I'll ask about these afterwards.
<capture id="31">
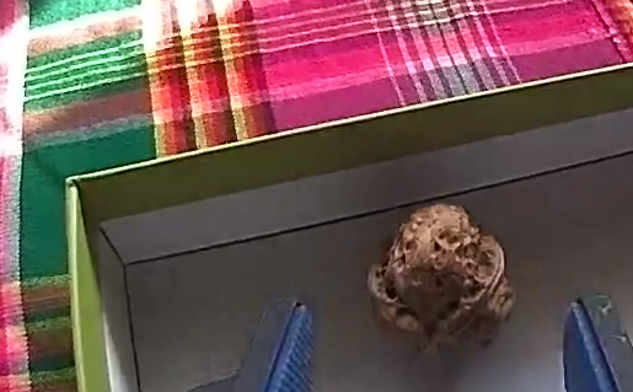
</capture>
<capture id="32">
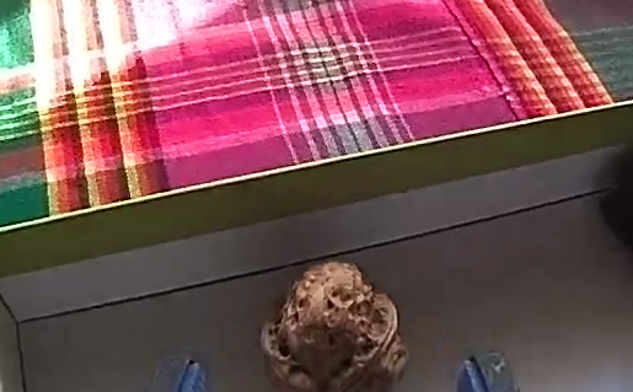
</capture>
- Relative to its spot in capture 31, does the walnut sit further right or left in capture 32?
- left
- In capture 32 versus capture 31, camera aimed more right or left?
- right
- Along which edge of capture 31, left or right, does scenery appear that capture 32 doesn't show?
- left
